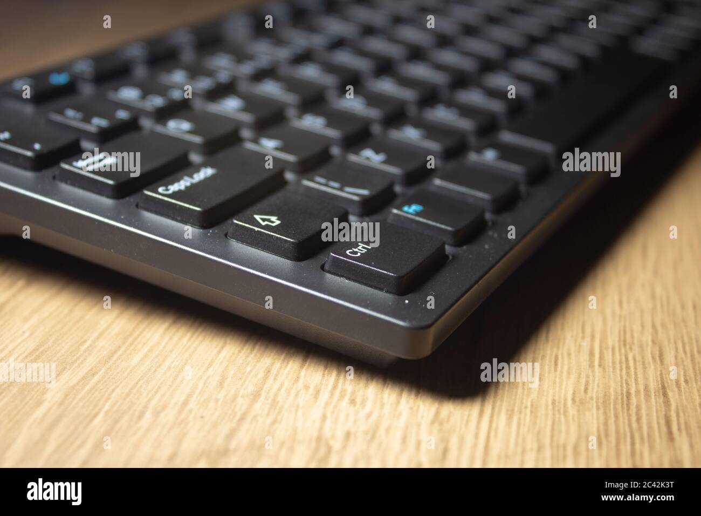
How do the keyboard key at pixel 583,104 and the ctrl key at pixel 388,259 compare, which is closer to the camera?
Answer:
ctrl key
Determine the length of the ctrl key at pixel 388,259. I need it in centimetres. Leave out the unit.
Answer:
2.3
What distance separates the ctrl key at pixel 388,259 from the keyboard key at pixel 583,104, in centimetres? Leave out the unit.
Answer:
11.2
